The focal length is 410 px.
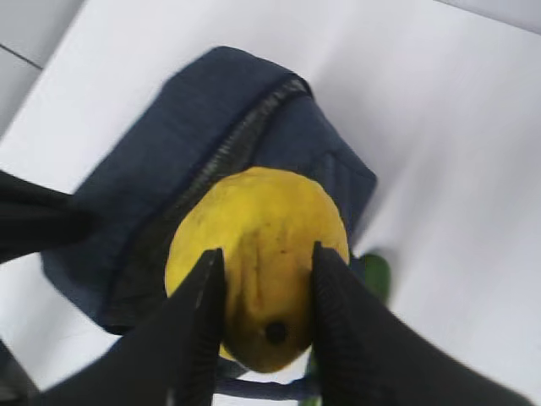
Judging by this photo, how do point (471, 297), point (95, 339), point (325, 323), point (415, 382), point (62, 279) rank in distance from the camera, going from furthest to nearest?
1. point (95, 339)
2. point (471, 297)
3. point (62, 279)
4. point (325, 323)
5. point (415, 382)

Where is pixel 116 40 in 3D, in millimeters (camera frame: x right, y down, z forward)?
(-210, -197, 560)

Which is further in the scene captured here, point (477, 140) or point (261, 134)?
point (477, 140)

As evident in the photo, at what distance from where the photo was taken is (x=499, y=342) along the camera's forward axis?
34.0 cm

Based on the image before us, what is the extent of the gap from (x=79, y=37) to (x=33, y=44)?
0.063 meters

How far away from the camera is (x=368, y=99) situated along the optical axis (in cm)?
42.1

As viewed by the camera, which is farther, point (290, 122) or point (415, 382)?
point (290, 122)

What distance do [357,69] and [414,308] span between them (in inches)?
9.44

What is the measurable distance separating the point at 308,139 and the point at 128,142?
0.403 ft

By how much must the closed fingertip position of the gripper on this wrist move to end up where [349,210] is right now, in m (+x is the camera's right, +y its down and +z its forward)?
(0.066, -0.006, 0.231)

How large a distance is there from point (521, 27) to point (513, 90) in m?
0.063

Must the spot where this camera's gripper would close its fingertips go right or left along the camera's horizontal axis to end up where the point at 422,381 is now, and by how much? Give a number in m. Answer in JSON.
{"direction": "right", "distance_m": 0.023}

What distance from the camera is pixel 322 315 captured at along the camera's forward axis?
0.100 m

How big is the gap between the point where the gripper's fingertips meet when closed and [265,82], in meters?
0.179

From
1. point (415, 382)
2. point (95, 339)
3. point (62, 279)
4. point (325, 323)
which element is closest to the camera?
point (415, 382)

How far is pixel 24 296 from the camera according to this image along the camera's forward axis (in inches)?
20.94

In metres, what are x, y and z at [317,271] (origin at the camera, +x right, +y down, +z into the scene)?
(0.011, 0.021, 0.104)

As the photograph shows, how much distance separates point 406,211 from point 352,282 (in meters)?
0.310

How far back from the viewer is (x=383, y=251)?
0.387m

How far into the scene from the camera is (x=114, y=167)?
26.8 cm

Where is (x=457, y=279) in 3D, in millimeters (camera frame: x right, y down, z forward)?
(160, 79, 361)

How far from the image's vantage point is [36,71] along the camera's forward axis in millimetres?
604

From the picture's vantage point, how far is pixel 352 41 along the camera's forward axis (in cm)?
44.0

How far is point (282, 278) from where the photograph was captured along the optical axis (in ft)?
0.371

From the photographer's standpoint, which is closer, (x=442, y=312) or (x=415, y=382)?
(x=415, y=382)

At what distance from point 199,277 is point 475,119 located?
1.176 ft

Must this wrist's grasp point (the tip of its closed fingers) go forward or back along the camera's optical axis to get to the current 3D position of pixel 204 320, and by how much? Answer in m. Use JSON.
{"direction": "back", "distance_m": 0.037}
